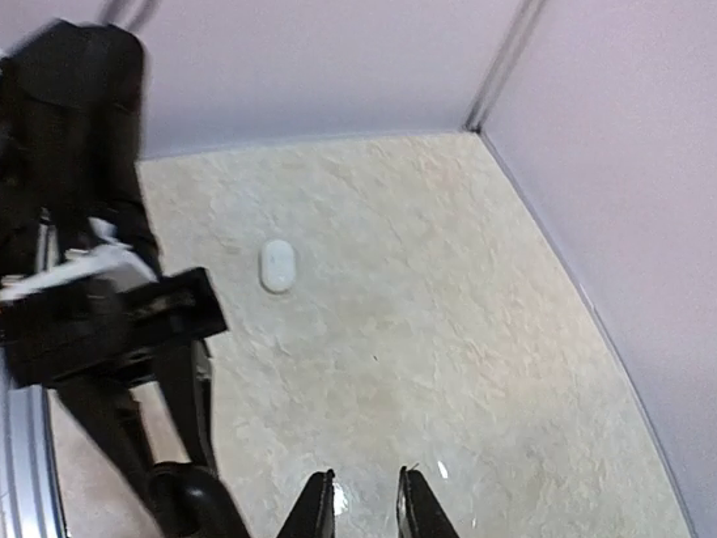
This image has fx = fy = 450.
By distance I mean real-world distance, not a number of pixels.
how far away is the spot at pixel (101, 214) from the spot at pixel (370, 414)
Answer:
about 34.2 cm
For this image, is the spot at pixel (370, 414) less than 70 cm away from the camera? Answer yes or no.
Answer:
yes
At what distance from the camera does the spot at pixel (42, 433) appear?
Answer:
about 35.4 cm
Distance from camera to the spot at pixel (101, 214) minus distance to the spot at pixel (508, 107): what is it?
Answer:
about -51.7 cm
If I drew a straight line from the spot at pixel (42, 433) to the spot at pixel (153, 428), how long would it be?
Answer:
about 12.4 cm
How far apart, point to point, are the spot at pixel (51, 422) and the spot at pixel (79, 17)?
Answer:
about 46.1 cm
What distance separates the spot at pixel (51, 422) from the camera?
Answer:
about 36.3 cm
